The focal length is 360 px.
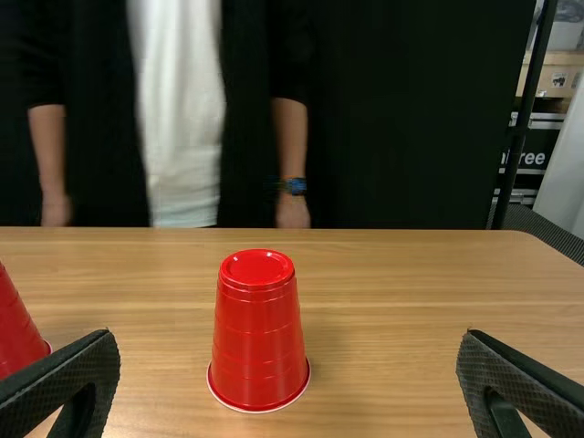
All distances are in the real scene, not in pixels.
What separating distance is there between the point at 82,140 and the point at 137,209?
0.16 metres

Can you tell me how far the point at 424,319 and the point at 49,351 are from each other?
405mm

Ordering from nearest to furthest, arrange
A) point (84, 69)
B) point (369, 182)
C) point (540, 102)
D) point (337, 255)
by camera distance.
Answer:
point (337, 255)
point (84, 69)
point (369, 182)
point (540, 102)

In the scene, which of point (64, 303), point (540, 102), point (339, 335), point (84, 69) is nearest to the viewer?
point (339, 335)

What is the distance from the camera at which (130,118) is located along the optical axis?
24.84 inches

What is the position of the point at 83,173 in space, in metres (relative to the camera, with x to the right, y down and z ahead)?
(-0.381, -0.088, 0.661)

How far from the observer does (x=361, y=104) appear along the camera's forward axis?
0.85 metres

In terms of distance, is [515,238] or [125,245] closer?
[125,245]

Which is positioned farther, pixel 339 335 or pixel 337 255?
pixel 337 255

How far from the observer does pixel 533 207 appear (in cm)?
223.4

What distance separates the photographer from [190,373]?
0.33 metres

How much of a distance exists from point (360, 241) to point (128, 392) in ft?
1.36

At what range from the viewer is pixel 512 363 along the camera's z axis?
0.07 meters

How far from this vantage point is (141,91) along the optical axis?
0.61m

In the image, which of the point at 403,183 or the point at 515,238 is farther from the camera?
the point at 403,183

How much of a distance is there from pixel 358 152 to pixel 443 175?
9.97 inches

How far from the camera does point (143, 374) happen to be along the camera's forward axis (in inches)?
13.03

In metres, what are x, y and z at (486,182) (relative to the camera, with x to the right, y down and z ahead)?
(0.554, -0.104, 0.971)

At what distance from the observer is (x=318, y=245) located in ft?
1.94

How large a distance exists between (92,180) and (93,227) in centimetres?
9.2

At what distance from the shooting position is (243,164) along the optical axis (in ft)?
2.23

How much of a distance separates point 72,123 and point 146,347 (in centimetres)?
46.9

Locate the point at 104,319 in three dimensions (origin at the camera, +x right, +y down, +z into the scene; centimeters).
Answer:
(-20.8, 11.4, 40.3)
